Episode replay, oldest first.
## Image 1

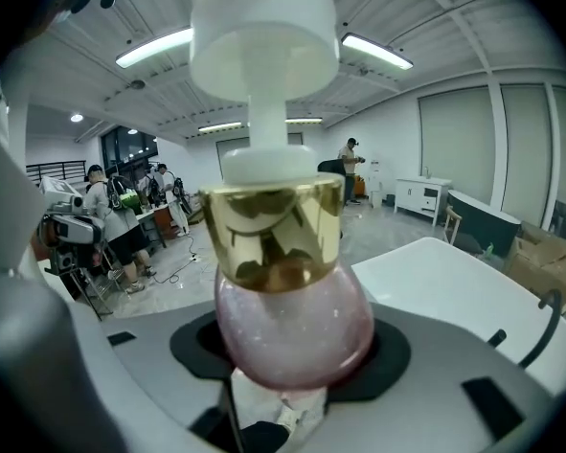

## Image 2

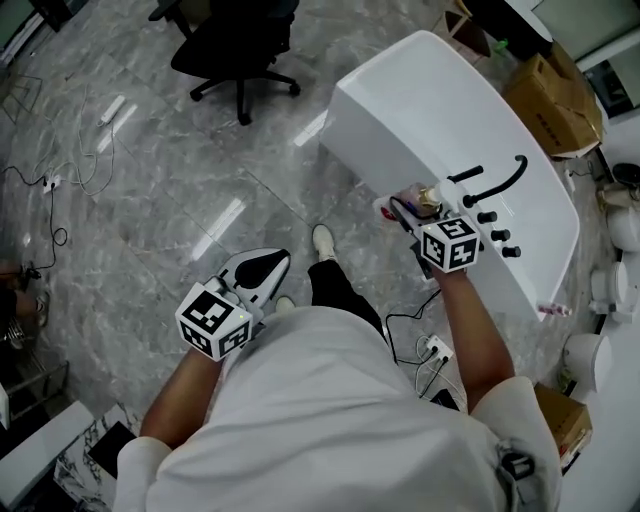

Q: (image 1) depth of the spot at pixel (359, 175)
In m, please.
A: 4.02
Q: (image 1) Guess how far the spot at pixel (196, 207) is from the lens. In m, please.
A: 4.79
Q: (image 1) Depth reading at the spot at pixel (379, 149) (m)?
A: 3.05
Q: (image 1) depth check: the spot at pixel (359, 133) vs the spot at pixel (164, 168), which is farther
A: spot at pixel (359, 133)
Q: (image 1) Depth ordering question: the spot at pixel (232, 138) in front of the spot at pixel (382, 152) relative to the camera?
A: no
